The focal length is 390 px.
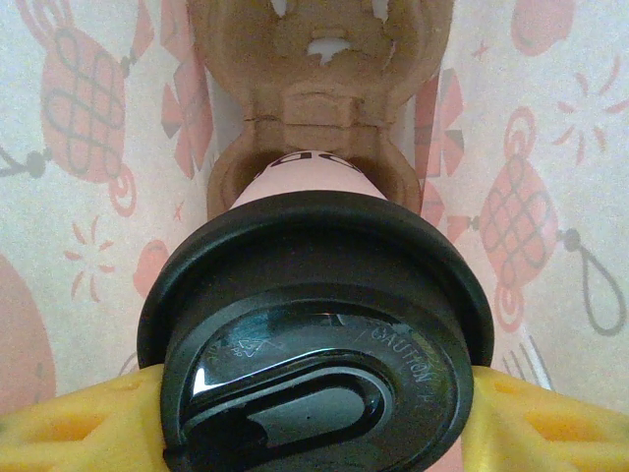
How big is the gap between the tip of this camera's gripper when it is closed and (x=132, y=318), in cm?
6.5

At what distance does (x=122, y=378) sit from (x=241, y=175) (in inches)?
5.16

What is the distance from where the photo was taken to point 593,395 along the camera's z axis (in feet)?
0.268

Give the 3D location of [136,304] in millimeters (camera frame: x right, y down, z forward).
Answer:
(-57, 21, 123)

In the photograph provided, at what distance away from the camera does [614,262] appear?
0.252 feet

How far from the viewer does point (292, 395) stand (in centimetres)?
7.9

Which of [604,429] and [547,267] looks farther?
[547,267]

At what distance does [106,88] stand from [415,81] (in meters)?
0.124

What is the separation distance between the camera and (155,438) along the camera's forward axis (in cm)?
8.1

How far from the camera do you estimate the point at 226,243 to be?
0.264ft

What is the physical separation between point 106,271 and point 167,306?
3.1 centimetres

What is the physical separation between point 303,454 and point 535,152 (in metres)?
0.096

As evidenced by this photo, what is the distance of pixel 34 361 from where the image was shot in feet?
0.259

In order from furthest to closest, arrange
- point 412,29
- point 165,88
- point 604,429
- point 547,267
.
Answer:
point 412,29
point 165,88
point 547,267
point 604,429

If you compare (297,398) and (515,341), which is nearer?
(297,398)

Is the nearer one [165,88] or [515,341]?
[515,341]

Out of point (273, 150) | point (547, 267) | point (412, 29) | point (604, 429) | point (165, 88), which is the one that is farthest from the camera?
point (273, 150)

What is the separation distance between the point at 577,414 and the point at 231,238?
73 millimetres

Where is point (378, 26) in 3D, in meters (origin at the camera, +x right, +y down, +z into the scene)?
(0.032, -0.105, 0.189)

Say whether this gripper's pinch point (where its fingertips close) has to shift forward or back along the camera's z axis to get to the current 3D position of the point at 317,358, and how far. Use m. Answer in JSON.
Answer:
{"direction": "back", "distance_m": 0.017}

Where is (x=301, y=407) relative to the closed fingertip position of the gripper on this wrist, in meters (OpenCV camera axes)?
(-0.003, -0.001, -0.013)

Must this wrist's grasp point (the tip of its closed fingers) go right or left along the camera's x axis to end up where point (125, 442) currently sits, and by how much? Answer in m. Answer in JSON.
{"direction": "left", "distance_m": 0.035}

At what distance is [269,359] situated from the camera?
0.076 meters

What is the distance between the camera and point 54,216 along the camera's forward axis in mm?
84

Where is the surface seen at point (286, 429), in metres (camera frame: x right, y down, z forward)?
(-0.006, 0.041, 0.082)

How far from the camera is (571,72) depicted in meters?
0.090

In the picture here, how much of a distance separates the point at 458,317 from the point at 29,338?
0.093m
